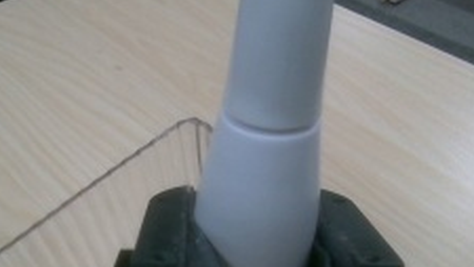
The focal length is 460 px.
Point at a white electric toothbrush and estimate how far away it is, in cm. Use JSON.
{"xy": [258, 192], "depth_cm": 8.1}
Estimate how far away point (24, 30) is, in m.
0.433
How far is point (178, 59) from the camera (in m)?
0.387
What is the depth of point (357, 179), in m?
0.293
